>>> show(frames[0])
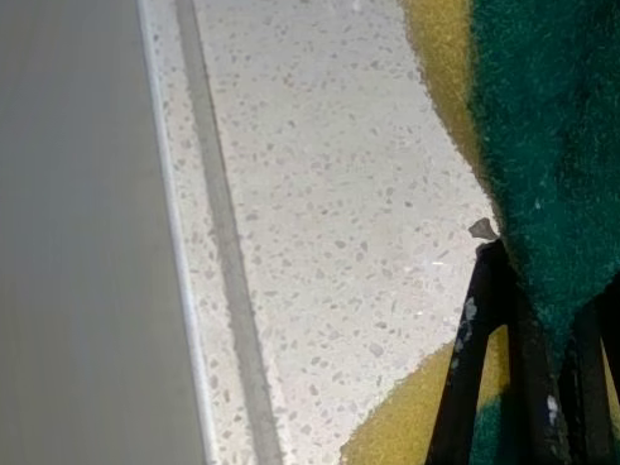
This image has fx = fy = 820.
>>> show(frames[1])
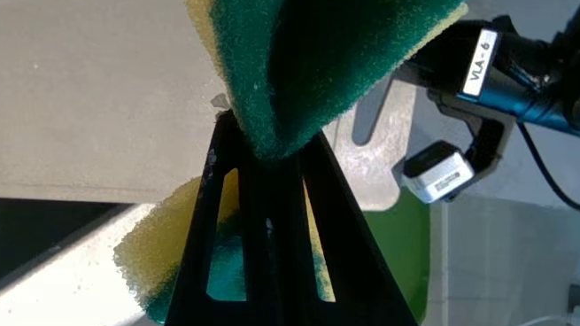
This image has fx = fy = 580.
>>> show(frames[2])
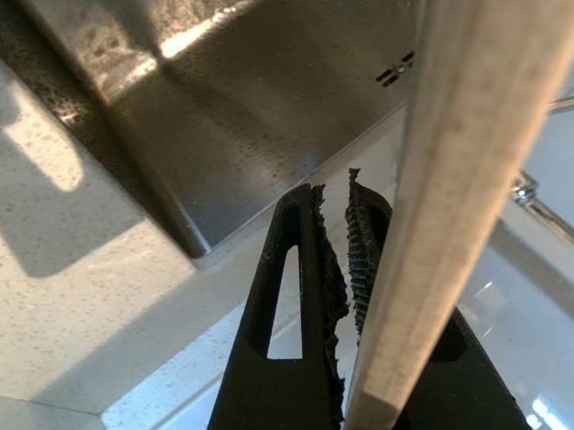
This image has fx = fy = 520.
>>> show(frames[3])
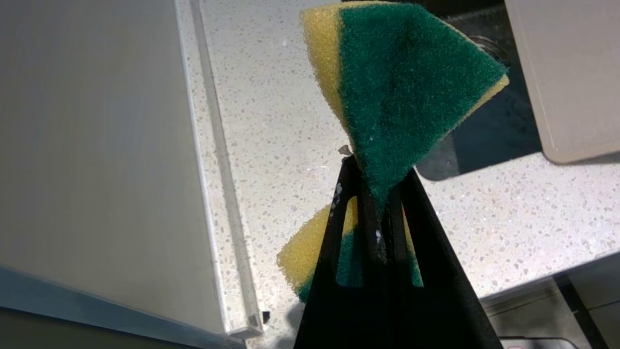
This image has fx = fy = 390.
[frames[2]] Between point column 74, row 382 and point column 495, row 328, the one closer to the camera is point column 74, row 382.
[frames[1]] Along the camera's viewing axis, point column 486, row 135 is 0.417 m out.
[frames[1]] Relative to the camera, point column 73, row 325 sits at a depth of 0.418 m.
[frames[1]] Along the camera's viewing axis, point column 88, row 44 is 0.339 m out.
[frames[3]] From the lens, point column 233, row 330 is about 0.294 m away.
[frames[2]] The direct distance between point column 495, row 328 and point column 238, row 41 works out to 0.362 m.
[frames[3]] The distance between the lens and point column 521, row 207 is 0.309 m.
